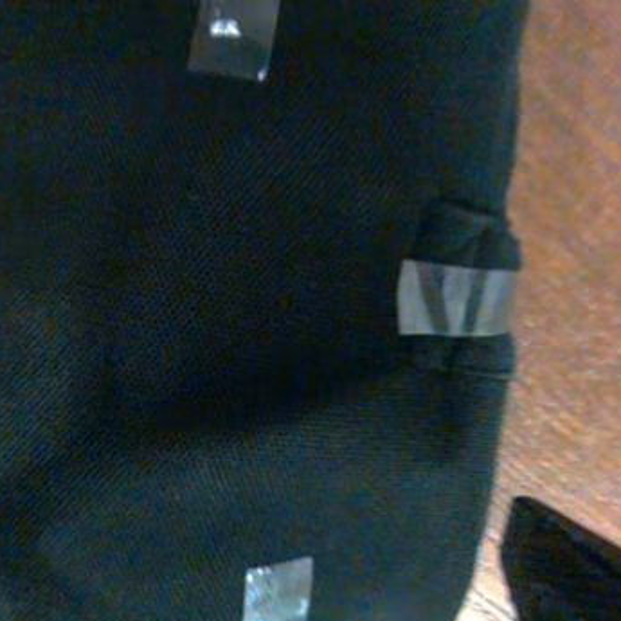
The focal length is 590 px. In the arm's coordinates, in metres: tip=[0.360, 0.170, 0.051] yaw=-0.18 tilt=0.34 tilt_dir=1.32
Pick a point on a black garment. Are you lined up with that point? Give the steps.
Black garment: at (184, 422)
Spot straight below the gripper: (239, 532)
Error right in the picture ≈ -0.009 m
Error up in the picture ≈ 0.020 m
Picture right, in the arm's axes = (cos(yaw), sin(yaw)) = (cos(-0.18), sin(-0.18)) = (0.984, -0.179)
Picture up, in the arm's axes = (-sin(yaw), cos(yaw)) = (0.179, 0.984)
Move = error right · picture right + error up · picture up = -0.009 · (0.984, -0.179) + 0.020 · (0.179, 0.984) = (-0.005, 0.021) m
New position = tip + move = (0.360, 0.170) + (-0.005, 0.021) = (0.355, 0.191) m
Distance to move = √((-0.005)² + 0.021²) = 0.022 m
Lined up (within 0.02 m)? 0.022 ≥ 0.02, so no
